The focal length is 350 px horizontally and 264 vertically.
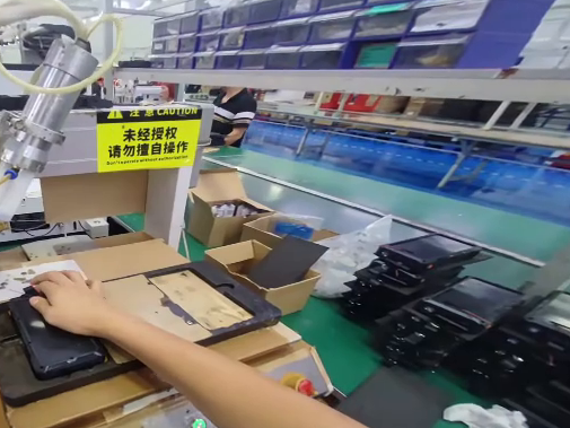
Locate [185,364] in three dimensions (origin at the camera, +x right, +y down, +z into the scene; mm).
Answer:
(-82, 188, 314)

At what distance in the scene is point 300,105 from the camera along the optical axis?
887.8cm

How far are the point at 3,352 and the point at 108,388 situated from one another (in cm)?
14.2

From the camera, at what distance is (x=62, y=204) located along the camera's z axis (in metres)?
0.664

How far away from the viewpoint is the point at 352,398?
24.36 inches

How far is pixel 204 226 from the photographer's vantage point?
3.390ft

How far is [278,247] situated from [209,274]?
0.887 ft

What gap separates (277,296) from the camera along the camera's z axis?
700 millimetres

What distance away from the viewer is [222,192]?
1126 millimetres

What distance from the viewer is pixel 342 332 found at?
0.806 meters

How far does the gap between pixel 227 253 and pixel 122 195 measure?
11.39 inches

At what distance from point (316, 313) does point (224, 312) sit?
39.5 centimetres

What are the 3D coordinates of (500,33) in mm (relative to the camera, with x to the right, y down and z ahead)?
(347, -423, 980)

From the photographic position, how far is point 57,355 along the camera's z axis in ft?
1.021

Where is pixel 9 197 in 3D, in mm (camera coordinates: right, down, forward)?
(-308, -39, 348)

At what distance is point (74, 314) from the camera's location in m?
0.341
